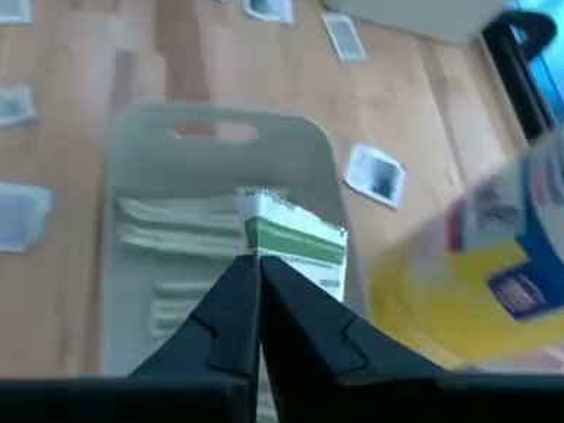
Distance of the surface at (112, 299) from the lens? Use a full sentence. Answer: Measured from the camera, the surface at (112, 299) is 28.8 centimeters away.
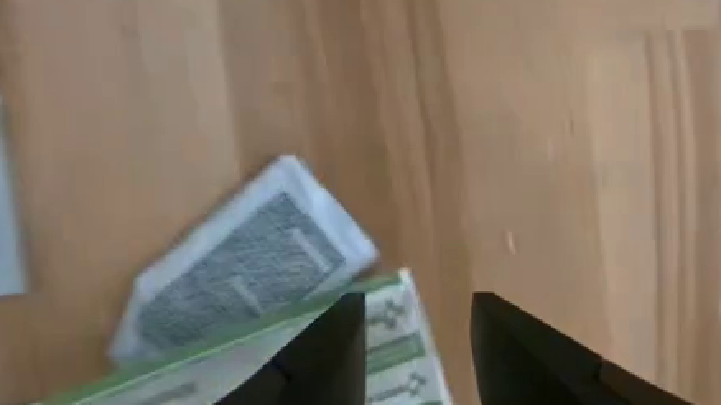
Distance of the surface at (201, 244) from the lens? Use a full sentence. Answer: Measured from the camera, the surface at (201, 244) is 12.5 centimeters away.
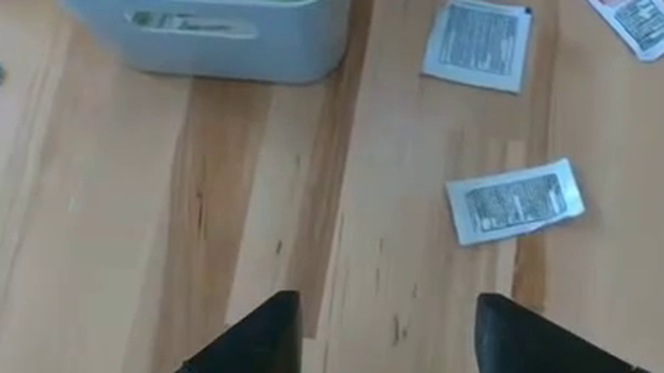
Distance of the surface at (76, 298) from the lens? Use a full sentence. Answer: Measured from the camera, the surface at (76, 298) is 28.2 centimeters away.
